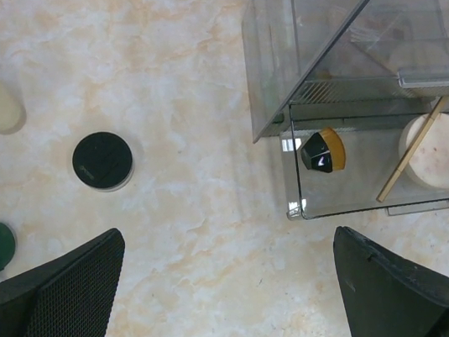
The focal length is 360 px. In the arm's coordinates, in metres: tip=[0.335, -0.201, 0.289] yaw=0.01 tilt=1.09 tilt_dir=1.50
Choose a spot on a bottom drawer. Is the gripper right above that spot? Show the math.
Bottom drawer: at (339, 192)
Where the gripper would land: (190, 257)
Error right in the image ≈ 0.182 m
Error up in the image ≈ 0.078 m
Image right, in the arm's axes = (cos(yaw), sin(yaw)) = (cos(0.01), sin(0.01)) = (1.000, 0.010)
Image up, in the arm's axes = (-sin(yaw), cos(yaw)) = (-0.010, 1.000)
Move = error right * image right + error up * image up = 0.182 * (1.000, 0.010) + 0.078 * (-0.010, 1.000) = (0.181, 0.080) m
Goal = tip + move = (0.335, -0.201) + (0.181, 0.080) = (0.516, -0.121) m
Length of the move = sqrt(0.181^2 + 0.080^2) = 0.198 m
Lined up (within 0.02 m)? 0.198 >= 0.02, so no
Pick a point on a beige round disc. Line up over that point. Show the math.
Beige round disc: at (441, 164)
Where the gripper would land: (190, 257)
Error right in the image ≈ 0.269 m
Error up in the image ≈ 0.099 m
Image right, in the arm's axes = (cos(yaw), sin(yaw)) = (cos(0.01), sin(0.01)) = (1.000, 0.010)
Image up, in the arm's axes = (-sin(yaw), cos(yaw)) = (-0.010, 1.000)
Move = error right * image right + error up * image up = 0.269 * (1.000, 0.010) + 0.099 * (-0.010, 1.000) = (0.268, 0.102) m
Goal = tip + move = (0.335, -0.201) + (0.268, 0.102) = (0.603, -0.099) m
Length of the move = sqrt(0.268^2 + 0.102^2) = 0.287 m
Lined up before the move (within 0.02 m)? 0.287 >= 0.02, so no
